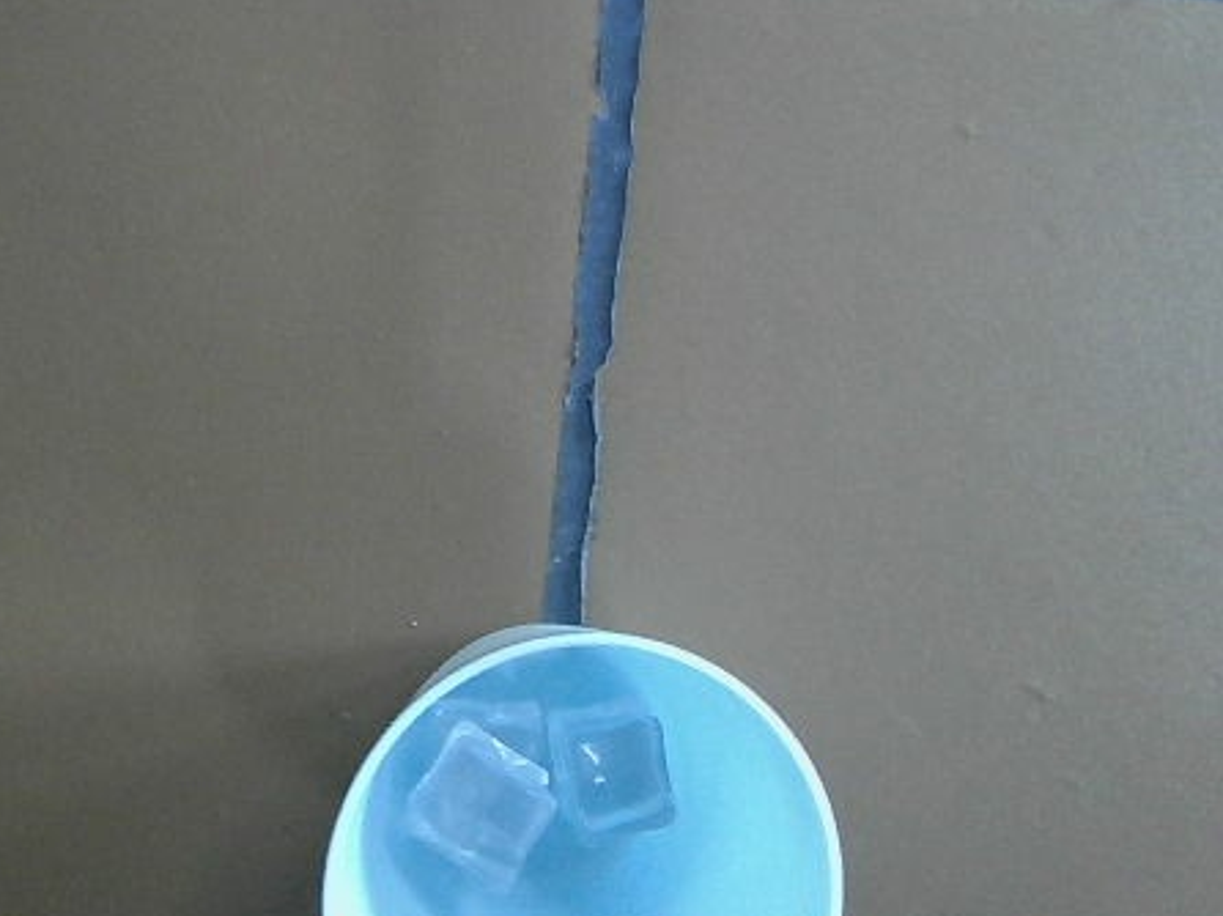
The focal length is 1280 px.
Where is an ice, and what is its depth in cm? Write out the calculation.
Location: (481, 810)
Edges: (428, 770), (536, 841)
Size in the image = √((536 - 428)² + (841 - 770)²) = 129 px
Real size ≈ 2.7 cm
Distance = focal length · real size / size in the image = 1280 · 2.7 / 129 = 26.8 cm
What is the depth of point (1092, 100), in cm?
28.7
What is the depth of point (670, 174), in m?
0.278
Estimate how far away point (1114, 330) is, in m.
0.286
